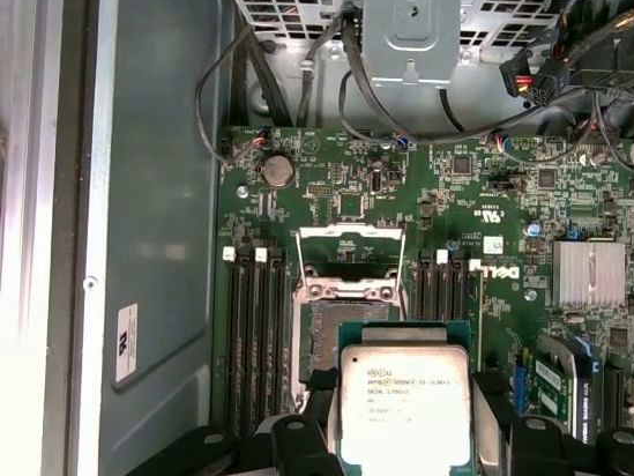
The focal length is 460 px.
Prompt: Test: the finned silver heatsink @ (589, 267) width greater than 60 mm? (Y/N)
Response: N

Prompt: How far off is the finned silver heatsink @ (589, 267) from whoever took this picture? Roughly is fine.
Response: Roughly 30 cm.

